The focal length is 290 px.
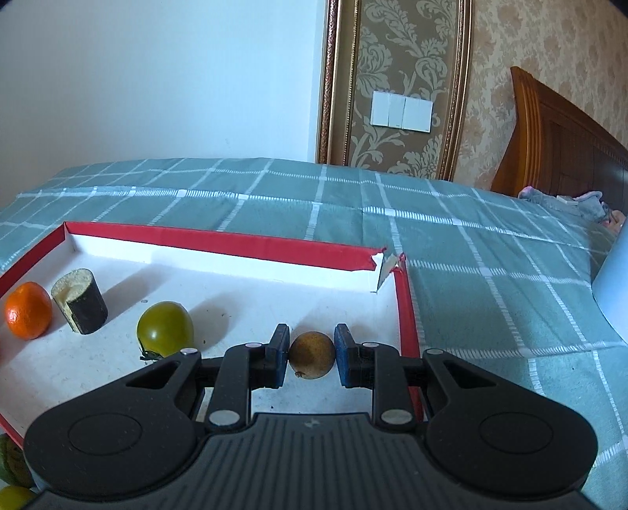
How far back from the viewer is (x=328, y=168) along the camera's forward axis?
0.46 m

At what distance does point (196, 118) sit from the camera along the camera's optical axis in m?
0.66

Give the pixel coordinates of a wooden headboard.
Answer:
[565,145]

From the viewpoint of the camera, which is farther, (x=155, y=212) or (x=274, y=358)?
(x=155, y=212)

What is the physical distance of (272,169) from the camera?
17.29 inches

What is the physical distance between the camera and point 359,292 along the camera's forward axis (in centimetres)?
21.0

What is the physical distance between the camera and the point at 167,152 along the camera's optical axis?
2.262 ft

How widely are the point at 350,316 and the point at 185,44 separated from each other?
2.479 ft

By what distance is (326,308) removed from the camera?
19.7cm

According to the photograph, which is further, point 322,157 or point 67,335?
point 322,157

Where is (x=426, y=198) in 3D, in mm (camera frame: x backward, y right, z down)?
(-392, 165, -91)

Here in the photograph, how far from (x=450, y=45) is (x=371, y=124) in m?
0.34

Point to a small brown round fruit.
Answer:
[312, 355]

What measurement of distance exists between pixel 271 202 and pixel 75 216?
0.913 ft

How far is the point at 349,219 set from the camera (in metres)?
0.32

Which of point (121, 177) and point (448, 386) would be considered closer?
point (448, 386)

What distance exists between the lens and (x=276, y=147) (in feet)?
2.42

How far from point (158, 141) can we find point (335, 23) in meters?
0.54

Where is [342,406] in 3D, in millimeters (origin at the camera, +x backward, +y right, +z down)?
(-139, 16, 75)

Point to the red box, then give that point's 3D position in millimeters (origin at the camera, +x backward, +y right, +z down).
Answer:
(236, 243), at (-210, -55, -13)
